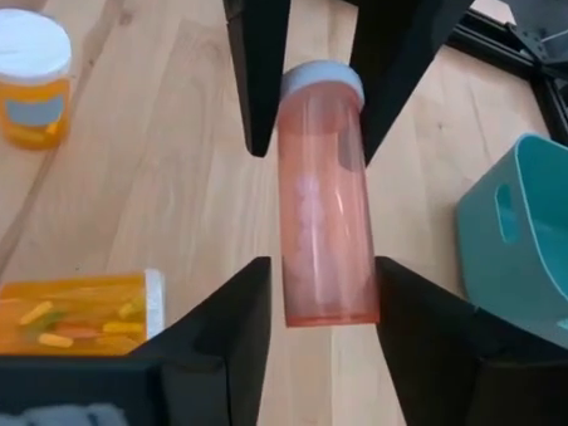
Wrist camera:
**Question:** Which way do you tap the cap at <18, 48>, left or right in this view, to open the gap between it and the small pink bottle at <327, 245>?
Options: left | right
**Answer:** left

**Question:** Gust hitting the cap at <18, 48> on its outward-facing side: would it move right or left in the photo?
Options: left | right
**Answer:** right

**Question:** Does `assert z(the small pink bottle at <327, 245>) >= z(the cap at <18, 48>)` pass, with z the distance along the camera's optical axis?
Options: no | yes
**Answer:** no

**Question:** Pulled directly away from the camera, would the small pink bottle at <327, 245> lead the way ahead of the cap at <18, 48>?
Options: yes | no
**Answer:** no

**Question:** If you read the image row by row starting at the top edge, which of the cap at <18, 48> or the small pink bottle at <327, 245> comes up first?
Options: the cap | the small pink bottle
**Answer:** the cap

